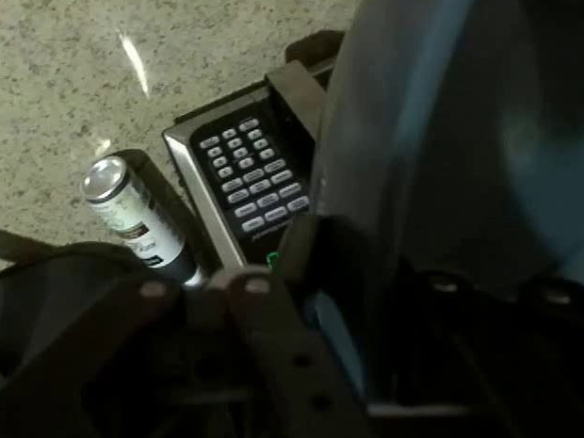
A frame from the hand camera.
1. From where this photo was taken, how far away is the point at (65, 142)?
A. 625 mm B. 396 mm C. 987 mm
A
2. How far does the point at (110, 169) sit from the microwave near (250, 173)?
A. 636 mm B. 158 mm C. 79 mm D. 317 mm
B
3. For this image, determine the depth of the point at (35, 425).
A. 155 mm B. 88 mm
B
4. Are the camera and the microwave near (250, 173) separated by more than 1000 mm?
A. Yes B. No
B
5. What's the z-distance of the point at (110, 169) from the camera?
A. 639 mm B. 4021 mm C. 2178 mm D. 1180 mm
A
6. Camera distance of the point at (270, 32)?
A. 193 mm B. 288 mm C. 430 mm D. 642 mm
D
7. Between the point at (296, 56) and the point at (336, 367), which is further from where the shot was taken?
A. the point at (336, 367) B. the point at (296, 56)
B
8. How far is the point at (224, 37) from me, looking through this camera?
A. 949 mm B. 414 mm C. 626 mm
C
